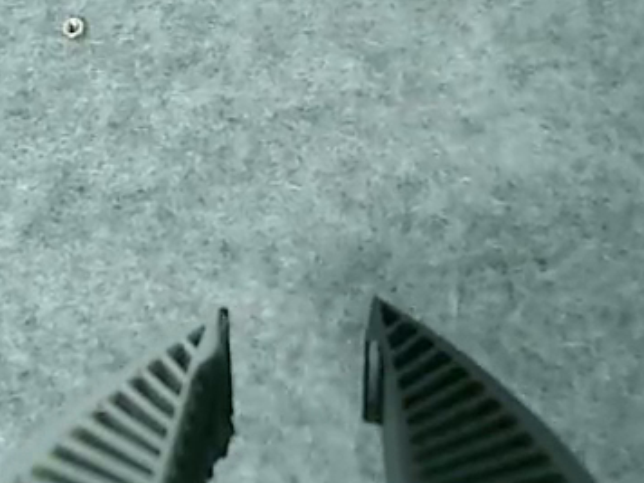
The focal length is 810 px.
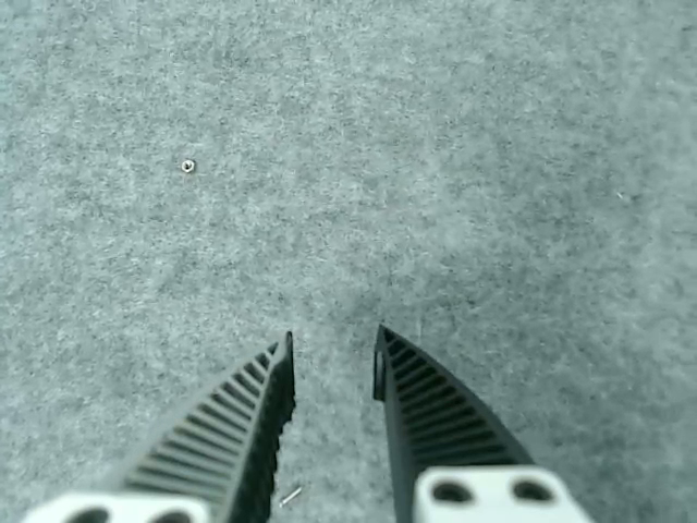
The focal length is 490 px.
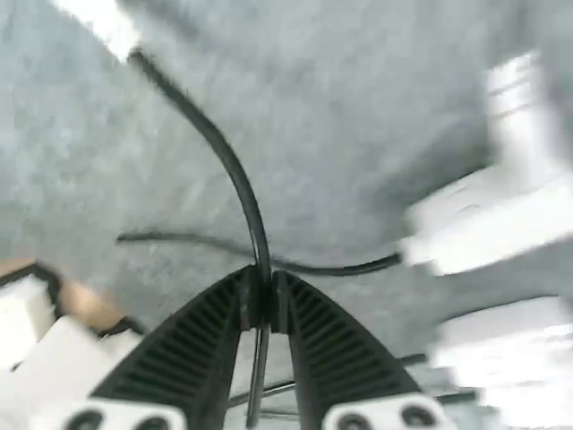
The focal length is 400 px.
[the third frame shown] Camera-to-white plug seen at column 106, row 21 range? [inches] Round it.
5
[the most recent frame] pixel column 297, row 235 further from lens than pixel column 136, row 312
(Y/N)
N.
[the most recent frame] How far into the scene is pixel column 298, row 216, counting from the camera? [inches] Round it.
7
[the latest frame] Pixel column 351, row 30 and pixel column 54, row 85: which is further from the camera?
pixel column 54, row 85
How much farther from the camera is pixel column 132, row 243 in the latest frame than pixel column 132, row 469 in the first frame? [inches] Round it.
4
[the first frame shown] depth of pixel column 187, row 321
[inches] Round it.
7
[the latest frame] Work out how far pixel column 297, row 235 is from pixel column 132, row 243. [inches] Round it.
3
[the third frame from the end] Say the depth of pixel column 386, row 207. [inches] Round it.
7
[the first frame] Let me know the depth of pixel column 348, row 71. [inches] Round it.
7
